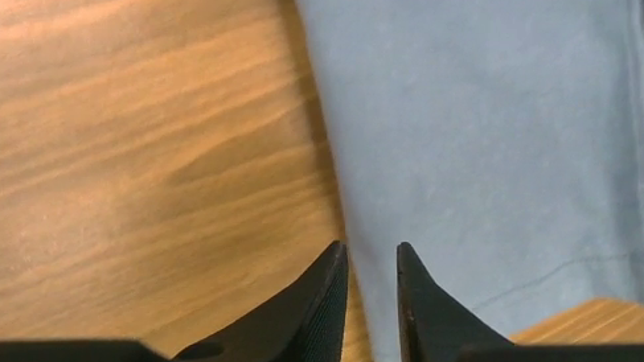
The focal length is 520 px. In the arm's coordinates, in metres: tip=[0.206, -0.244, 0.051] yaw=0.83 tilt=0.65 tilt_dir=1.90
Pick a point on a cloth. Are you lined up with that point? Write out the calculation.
Cloth: pixel (560, 49)
Where the gripper would land, going straight down: (335, 207)
Error right in the image ≈ 0.087 m
Error up in the image ≈ 0.053 m
Image right, in the arm's axes = (cos(yaw), sin(yaw)) = (cos(0.83), sin(0.83)) = (0.675, 0.738)
Image up, in the arm's axes = (-sin(yaw), cos(yaw)) = (-0.738, 0.675)
Move = error right * image right + error up * image up = 0.087 * (0.675, 0.738) + 0.053 * (-0.738, 0.675) = (0.020, 0.100) m
New position = tip + move = (0.206, -0.244) + (0.020, 0.100) = (0.226, -0.144) m
Length of the move = sqrt(0.020^2 + 0.100^2) = 0.102 m
Lined up (within 0.02 m)? 0.102 >= 0.02, so no
